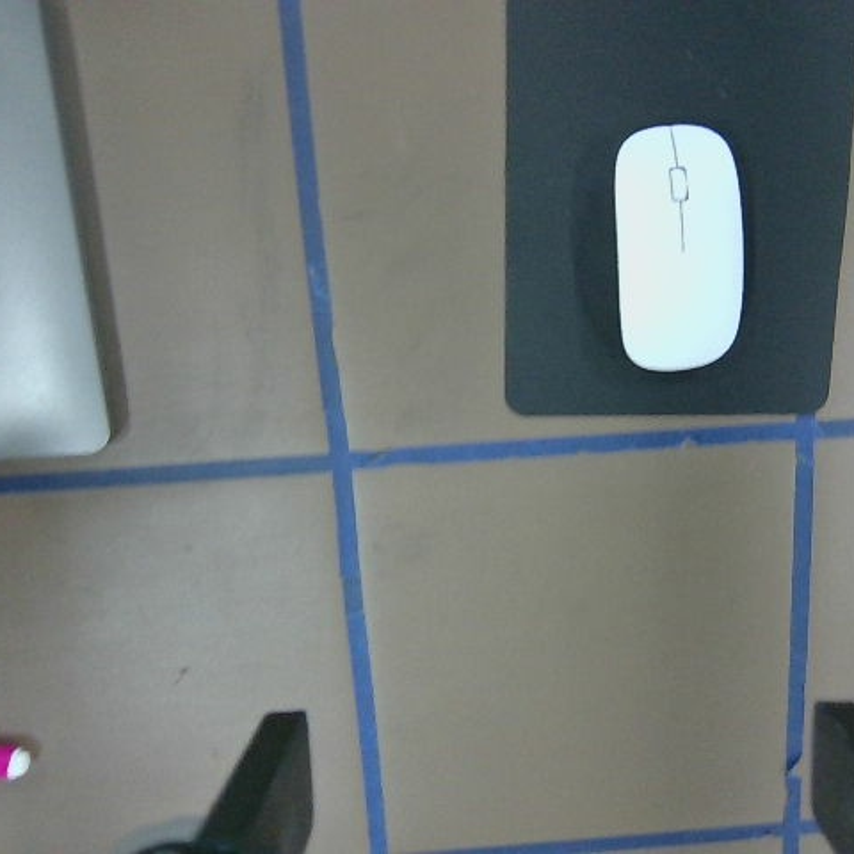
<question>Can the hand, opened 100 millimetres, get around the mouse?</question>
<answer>Yes.</answer>
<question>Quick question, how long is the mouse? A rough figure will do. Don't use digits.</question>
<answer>One hundred ten millimetres.</answer>
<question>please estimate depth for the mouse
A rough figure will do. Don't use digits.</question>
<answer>Three hundred seventy-one millimetres.</answer>
